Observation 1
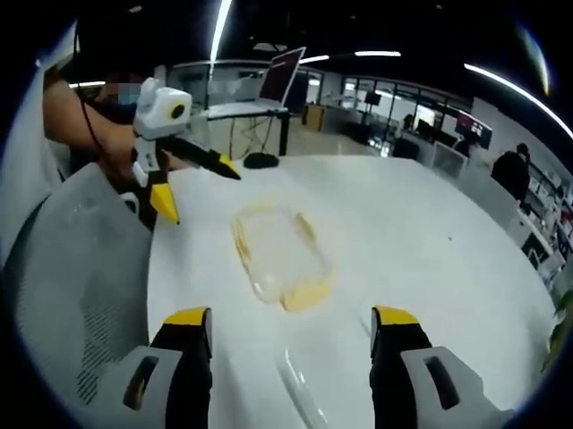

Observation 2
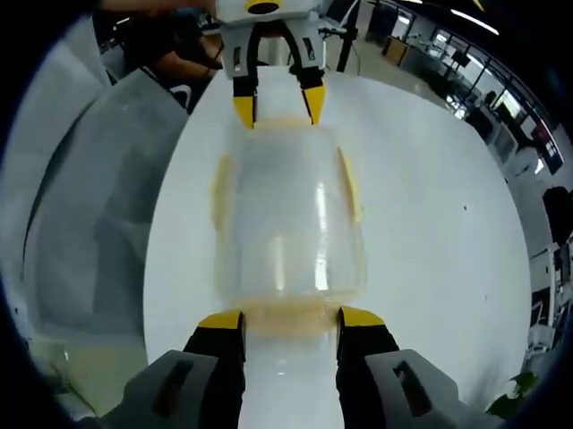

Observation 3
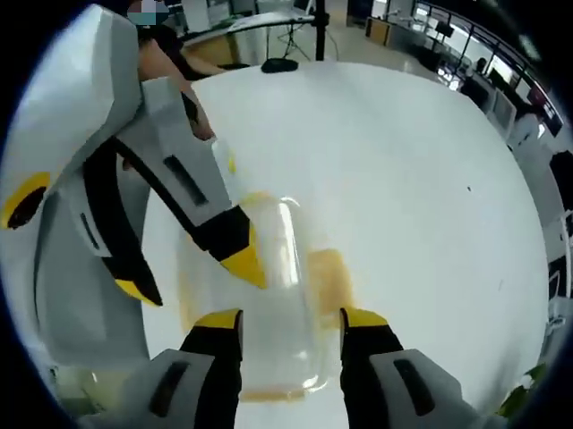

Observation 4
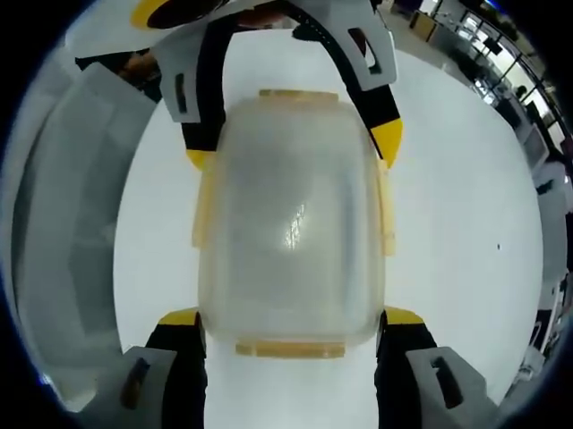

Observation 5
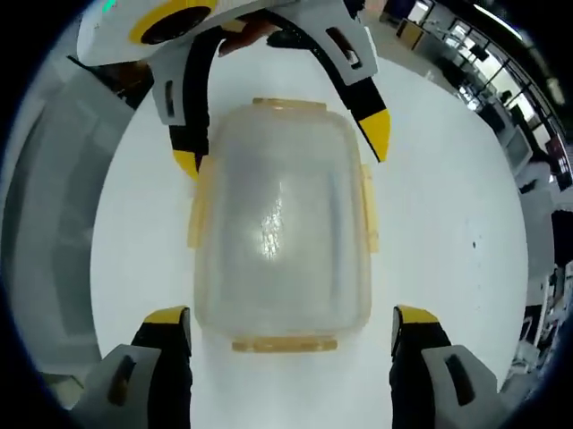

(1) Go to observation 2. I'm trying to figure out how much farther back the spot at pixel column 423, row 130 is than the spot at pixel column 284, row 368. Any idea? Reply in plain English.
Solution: Around 21.3 centimetres deeper.
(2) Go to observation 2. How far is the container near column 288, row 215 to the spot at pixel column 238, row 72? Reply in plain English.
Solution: Just about 15.9 centimetres.
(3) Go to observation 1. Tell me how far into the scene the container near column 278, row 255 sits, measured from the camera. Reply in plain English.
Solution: The camera is 26.8 centimetres from the container near column 278, row 255.
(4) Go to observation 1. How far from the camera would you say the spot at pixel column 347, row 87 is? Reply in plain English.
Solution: I'd estimate 417.1 centimetres.
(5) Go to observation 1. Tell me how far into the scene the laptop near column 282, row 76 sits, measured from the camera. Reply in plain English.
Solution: It's about 54.2 centimetres away.
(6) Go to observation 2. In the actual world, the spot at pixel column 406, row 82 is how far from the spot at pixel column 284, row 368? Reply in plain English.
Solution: They're about 403.1 centimetres apart.
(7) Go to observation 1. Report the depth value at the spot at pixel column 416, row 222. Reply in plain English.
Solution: It's about 38.5 centimetres away.
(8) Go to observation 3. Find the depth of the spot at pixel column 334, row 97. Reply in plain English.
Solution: Depth: 33.3 centimetres.
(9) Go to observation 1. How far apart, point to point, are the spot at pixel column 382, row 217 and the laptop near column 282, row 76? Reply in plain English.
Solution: 58.6 centimetres
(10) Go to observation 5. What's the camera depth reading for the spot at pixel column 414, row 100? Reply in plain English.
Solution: It's 28.4 centimetres away.
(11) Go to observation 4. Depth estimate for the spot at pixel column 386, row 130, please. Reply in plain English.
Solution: Close to 9.3 centimetres.
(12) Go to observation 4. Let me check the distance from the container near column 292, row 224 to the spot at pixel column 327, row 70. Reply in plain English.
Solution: 26.4 centimetres or so.
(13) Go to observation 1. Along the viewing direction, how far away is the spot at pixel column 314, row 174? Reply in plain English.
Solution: About 50.6 centimetres from the camera.
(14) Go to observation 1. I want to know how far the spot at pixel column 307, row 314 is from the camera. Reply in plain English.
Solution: 19.9 centimetres or so.
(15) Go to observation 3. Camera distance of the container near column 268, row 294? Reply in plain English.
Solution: About 19.9 centimetres.
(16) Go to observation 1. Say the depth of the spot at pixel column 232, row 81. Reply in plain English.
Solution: Depth: 373.4 centimetres.
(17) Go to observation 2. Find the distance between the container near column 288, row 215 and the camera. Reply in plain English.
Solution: Maybe 18.9 centimetres.
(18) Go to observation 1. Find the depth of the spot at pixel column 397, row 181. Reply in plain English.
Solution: Approximately 58.0 centimetres.
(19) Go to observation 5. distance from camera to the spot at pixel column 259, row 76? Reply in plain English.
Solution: 24.0 centimetres.
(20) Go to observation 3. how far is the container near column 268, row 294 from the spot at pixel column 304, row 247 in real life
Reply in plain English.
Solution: Somewhere around 6.8 centimetres.
